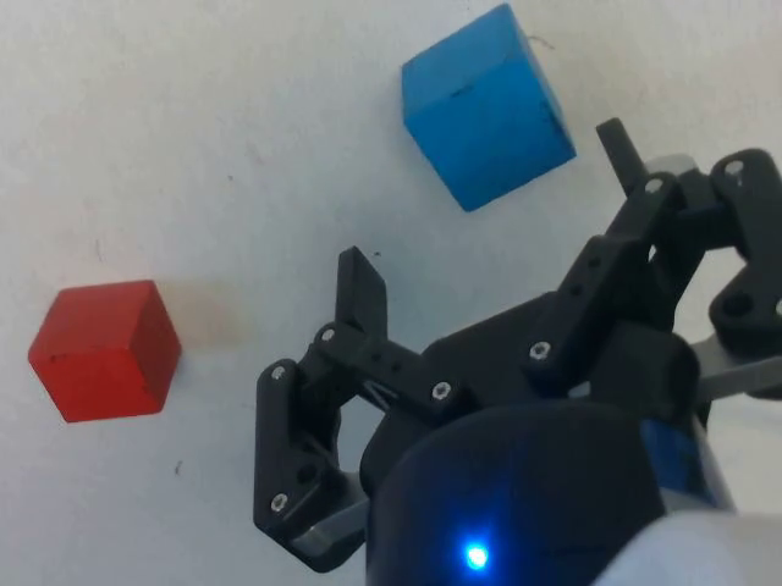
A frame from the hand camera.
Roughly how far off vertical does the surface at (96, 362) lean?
90°.
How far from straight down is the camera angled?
39°.
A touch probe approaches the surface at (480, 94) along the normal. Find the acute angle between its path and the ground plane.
83°.
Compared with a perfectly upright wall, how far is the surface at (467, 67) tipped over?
2°.
